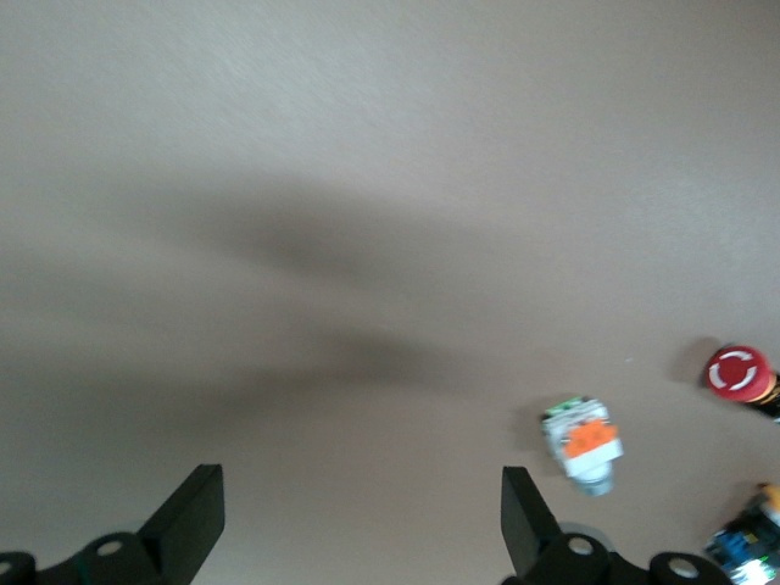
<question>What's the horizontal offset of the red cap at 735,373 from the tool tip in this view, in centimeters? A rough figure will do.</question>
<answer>24 to the right</answer>
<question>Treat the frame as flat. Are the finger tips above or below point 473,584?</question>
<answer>above</answer>
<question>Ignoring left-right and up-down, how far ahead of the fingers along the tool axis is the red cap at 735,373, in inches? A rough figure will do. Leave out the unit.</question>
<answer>6</answer>
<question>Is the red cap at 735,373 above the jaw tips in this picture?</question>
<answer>yes</answer>
